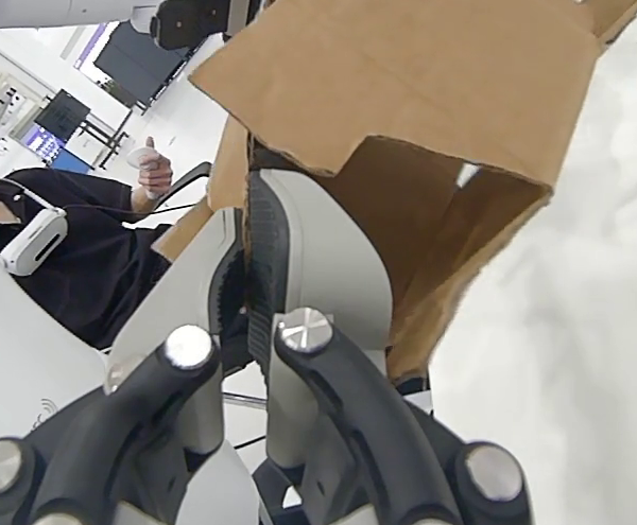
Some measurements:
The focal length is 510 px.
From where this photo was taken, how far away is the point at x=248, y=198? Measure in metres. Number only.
0.114

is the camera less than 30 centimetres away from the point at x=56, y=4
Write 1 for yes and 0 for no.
0

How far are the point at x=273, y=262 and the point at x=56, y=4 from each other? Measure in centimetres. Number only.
43.8

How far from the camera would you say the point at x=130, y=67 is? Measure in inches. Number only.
161.6

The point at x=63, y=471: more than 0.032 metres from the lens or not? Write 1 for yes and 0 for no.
1

